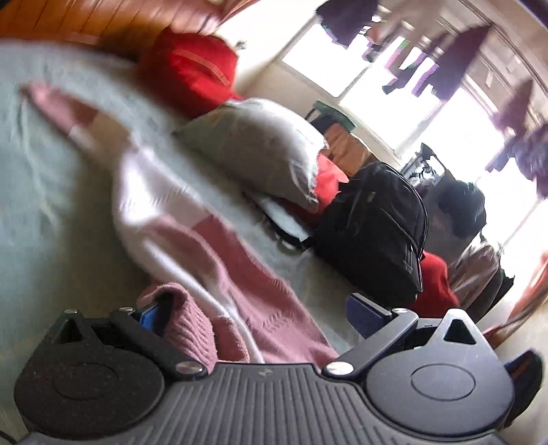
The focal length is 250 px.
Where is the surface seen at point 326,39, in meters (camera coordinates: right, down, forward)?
(0.641, -2.056, 2.049)

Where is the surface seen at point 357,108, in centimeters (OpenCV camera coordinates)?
(91.3, -126.1, 219.9)

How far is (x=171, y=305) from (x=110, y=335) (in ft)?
0.137

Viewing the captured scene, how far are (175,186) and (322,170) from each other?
28.40 inches

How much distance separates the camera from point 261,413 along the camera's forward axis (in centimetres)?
4.3

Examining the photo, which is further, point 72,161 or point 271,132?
point 271,132

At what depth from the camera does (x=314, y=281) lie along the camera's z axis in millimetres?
543

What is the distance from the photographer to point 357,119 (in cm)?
218.1

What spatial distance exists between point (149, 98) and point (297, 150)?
0.549m

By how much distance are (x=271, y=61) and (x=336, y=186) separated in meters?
2.140

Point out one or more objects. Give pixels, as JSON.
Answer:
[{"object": "window", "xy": [428, 113]}]

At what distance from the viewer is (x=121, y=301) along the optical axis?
0.750ft

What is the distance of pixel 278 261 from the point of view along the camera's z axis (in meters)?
0.511

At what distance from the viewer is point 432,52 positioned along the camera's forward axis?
4.168ft

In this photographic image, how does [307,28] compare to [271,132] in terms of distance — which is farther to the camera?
[307,28]

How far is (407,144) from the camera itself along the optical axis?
2115 millimetres

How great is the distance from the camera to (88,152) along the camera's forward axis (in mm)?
337

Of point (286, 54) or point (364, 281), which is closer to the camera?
point (364, 281)
